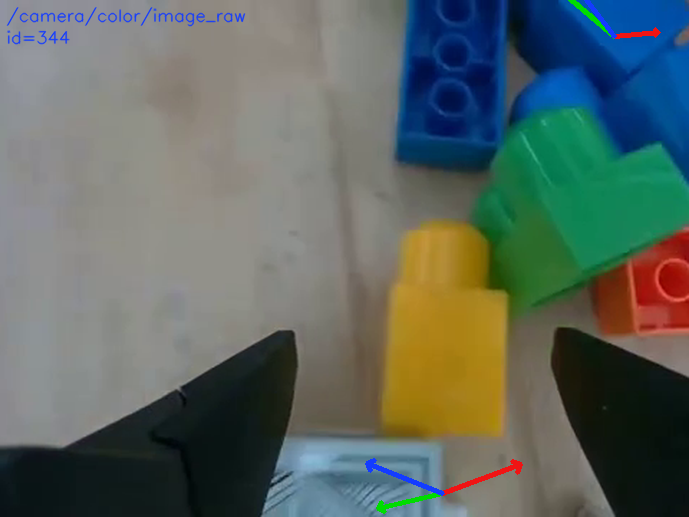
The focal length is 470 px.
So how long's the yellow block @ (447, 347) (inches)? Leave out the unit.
2.3
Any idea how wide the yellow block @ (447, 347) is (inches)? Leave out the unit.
1.3
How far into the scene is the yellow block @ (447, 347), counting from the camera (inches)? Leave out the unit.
4.9
